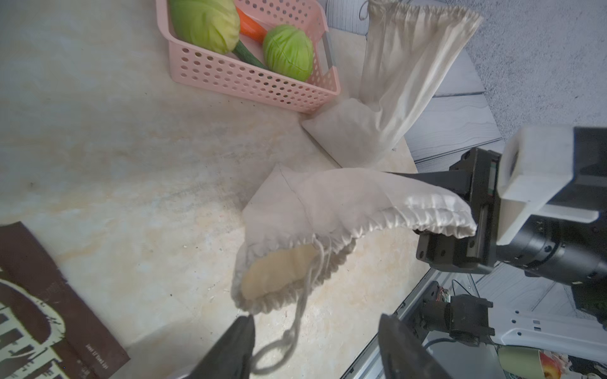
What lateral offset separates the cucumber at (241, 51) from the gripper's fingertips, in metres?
0.120 metres to the left, roughly.
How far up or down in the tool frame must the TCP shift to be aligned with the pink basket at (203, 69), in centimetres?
It's 10.9 centimetres up in the gripper's frame.
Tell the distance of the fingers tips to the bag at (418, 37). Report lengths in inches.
Roughly 15.8 inches.
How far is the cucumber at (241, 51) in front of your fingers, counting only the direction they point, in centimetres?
37.8 centimetres from the fingertips.
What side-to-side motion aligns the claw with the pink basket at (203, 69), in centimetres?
From here, 15.0 centimetres to the left.
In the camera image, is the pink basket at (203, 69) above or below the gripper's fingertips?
The pink basket at (203, 69) appears above the gripper's fingertips in the camera image.
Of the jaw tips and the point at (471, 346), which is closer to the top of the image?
The jaw tips are nearer the top of the image than the point at (471, 346).
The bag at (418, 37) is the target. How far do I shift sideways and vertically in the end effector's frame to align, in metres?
It's 0.165 metres to the right and 0.151 metres up in the gripper's frame.
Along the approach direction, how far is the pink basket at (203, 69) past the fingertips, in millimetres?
About 282 millimetres, forward only.
